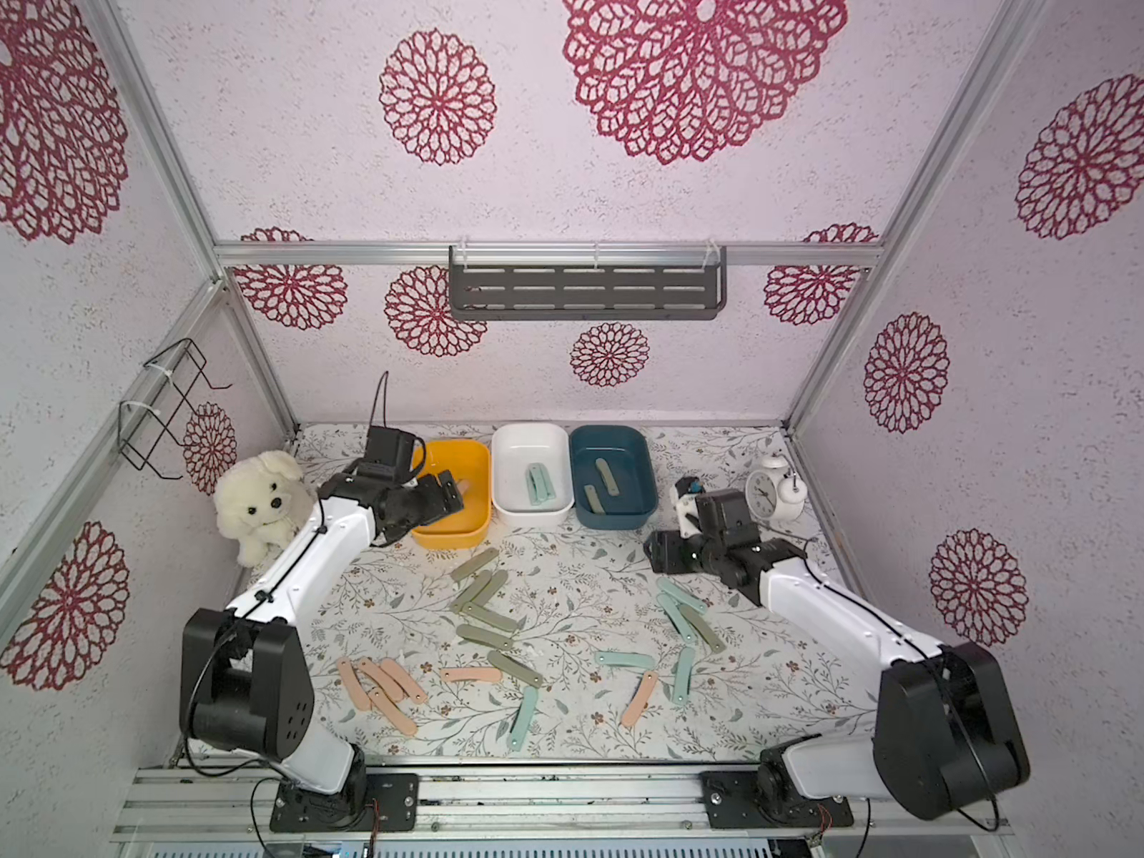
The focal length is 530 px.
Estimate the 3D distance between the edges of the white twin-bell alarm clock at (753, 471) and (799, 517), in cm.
11.6
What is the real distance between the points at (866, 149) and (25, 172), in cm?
114.1
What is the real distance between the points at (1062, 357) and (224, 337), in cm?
131.2
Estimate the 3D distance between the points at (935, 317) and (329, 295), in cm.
105.9
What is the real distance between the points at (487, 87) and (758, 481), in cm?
82.1
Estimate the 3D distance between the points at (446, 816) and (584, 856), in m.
0.20
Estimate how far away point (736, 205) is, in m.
0.90
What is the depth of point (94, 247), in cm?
70.1
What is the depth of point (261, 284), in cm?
100.2
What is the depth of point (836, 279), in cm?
100.8
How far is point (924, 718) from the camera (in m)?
0.42
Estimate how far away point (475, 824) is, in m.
0.75
